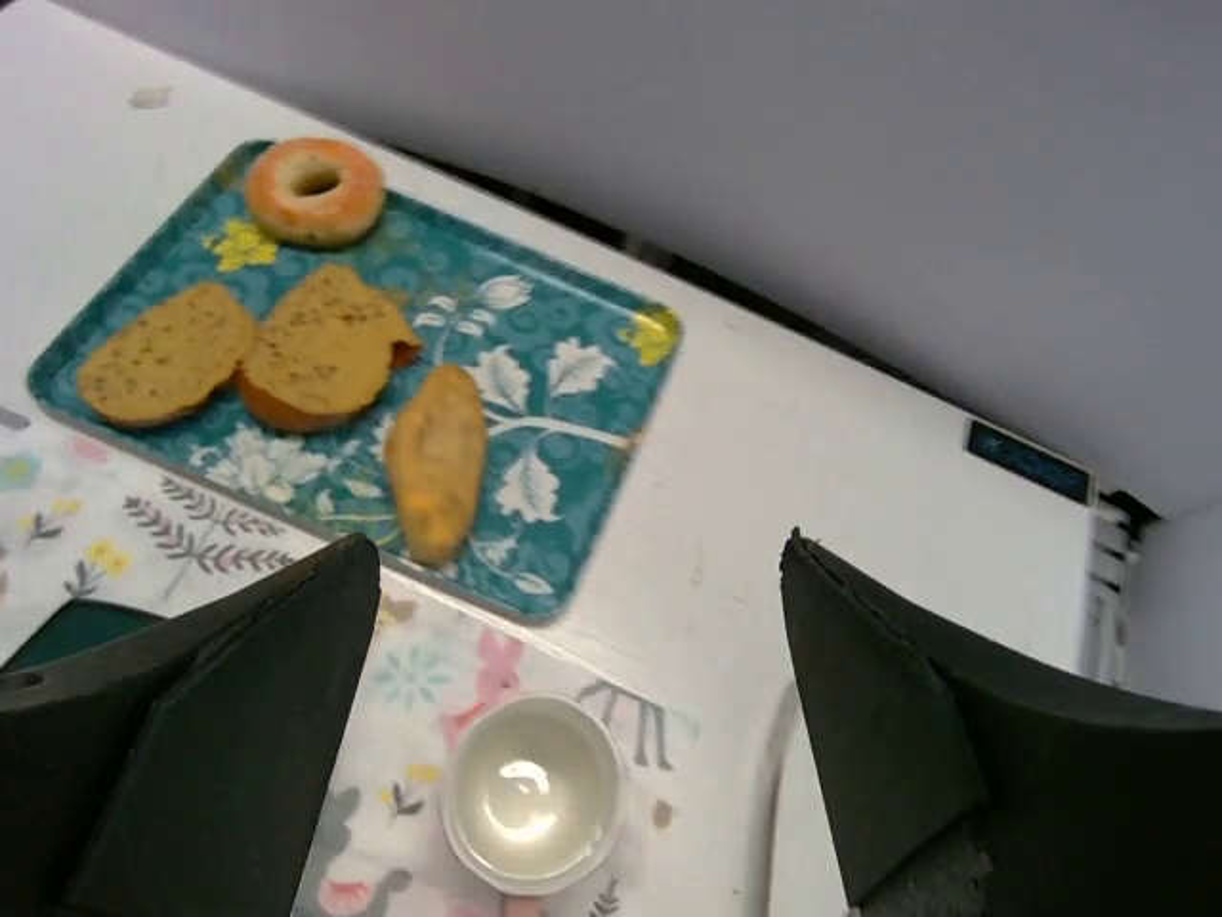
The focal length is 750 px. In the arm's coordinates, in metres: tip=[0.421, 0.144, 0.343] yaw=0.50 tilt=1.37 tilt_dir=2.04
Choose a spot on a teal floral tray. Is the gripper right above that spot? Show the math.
Teal floral tray: at (566, 352)
Spot straight below the gripper: (519, 723)
Gap right in the picture ≈ 0.021 m
Gap up in the picture ≈ 0.279 m
Picture right, in the arm's axes = (cos(yaw), sin(yaw)) = (cos(0.50), sin(0.50)) = (0.878, 0.479)
Picture up, in the arm's axes = (-sin(yaw), cos(yaw)) = (-0.479, 0.878)
Move = gap right × picture right + gap up × picture up = 0.021 × (0.878, 0.479) + 0.279 × (-0.479, 0.878) = (-0.115, 0.255) m
Goal = tip + move = (0.421, 0.144) + (-0.115, 0.255) = (0.306, 0.399) m
Length of the move = √((-0.115)² + 0.255²) = 0.280 m
Lined up (within 0.02 m)? 0.280 ≥ 0.02, so no
